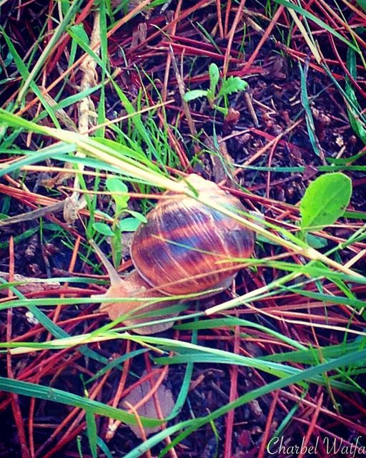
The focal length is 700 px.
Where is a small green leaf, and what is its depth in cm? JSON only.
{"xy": [324, 201], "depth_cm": 18.2}
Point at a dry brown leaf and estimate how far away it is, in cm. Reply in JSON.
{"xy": [150, 403], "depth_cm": 21.2}
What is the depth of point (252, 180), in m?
0.23
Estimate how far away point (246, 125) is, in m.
0.24
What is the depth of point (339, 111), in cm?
24.3
